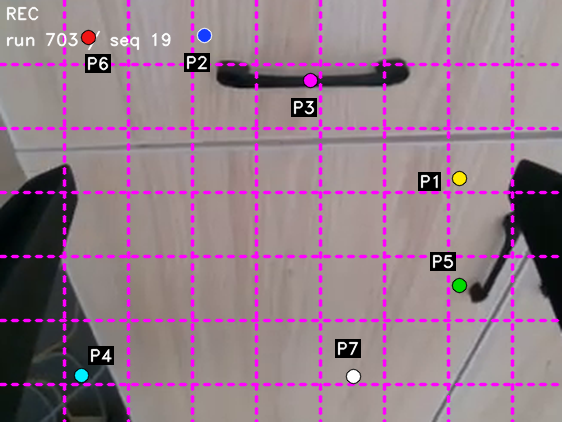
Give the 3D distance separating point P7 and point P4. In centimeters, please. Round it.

64

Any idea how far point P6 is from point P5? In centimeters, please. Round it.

46

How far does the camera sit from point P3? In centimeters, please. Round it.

37

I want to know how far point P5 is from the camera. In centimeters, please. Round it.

62

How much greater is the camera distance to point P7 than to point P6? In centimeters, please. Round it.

43

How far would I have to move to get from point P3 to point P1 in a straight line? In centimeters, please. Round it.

19

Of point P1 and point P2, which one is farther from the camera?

point P1

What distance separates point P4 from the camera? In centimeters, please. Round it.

114

